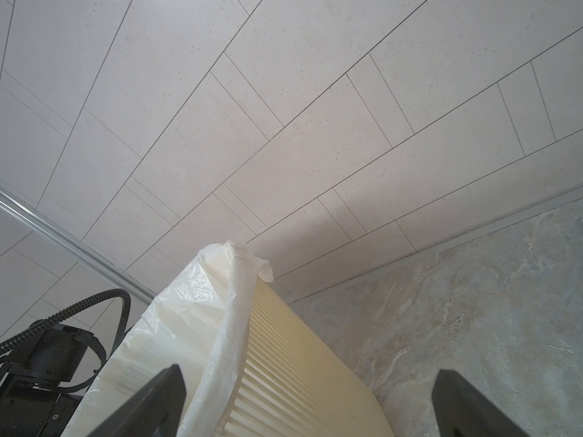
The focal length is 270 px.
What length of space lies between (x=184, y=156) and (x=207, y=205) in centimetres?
10.4

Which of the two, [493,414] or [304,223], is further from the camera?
[304,223]

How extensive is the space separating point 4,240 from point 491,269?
1.024 meters

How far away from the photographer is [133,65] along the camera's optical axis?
442 mm

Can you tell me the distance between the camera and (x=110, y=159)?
564 mm

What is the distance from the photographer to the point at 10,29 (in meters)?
0.451

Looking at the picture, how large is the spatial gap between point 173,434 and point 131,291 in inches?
32.79

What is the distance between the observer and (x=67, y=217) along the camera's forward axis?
0.706 m

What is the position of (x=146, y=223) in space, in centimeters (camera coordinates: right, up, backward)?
(-33.7, -1.3, -65.5)

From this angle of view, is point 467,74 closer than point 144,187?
Yes

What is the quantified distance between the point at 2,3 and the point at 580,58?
0.799 meters

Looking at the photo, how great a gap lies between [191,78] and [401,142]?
0.341 meters

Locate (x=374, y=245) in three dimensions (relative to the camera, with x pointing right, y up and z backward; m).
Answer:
(0.175, -0.055, -0.556)

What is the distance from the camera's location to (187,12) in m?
0.382

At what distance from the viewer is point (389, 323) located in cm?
45.5

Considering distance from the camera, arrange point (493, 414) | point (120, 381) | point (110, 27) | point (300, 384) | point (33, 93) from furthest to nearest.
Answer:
point (33, 93) → point (110, 27) → point (120, 381) → point (300, 384) → point (493, 414)

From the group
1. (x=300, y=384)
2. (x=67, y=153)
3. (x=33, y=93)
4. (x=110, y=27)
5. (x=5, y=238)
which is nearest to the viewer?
(x=300, y=384)

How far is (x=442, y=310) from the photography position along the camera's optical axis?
0.403 metres

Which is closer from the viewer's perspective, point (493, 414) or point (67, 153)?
point (493, 414)

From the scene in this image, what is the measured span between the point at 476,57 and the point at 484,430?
42.5cm

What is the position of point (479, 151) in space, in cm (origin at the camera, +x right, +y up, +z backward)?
(29.6, 9.8, -41.0)

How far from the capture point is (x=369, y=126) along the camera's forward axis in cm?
42.0

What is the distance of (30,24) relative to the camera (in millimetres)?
439
